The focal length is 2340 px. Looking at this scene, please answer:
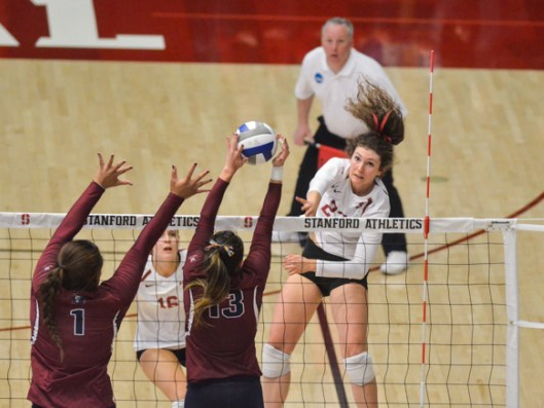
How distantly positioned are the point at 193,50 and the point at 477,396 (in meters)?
12.4

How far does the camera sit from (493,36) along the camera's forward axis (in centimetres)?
3107

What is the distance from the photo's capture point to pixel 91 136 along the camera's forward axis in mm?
26784

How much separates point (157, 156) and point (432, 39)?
626 centimetres

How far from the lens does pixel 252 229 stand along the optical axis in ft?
51.6

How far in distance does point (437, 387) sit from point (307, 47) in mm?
12229

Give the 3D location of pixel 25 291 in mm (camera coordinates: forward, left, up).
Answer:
(21518, 2273, -805)

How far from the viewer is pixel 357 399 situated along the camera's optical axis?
1686 centimetres

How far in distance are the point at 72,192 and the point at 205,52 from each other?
6.03 meters

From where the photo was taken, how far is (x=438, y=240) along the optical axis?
2342 cm

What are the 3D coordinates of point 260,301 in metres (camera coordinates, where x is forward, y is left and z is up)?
(14.09, 0.07, -0.59)

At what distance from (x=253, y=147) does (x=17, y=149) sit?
445 inches

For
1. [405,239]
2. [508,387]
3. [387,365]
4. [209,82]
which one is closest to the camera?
[508,387]

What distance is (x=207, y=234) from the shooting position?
13.9m

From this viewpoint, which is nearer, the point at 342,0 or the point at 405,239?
the point at 405,239

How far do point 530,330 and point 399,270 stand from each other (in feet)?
6.98

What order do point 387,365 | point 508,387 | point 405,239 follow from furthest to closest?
point 405,239, point 387,365, point 508,387

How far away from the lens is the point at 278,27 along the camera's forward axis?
31.5 metres

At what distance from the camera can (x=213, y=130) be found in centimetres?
2709

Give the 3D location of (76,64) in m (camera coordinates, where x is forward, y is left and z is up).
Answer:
(29.47, 2.46, 1.76)

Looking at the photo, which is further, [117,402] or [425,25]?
[425,25]

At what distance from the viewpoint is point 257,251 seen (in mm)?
13859
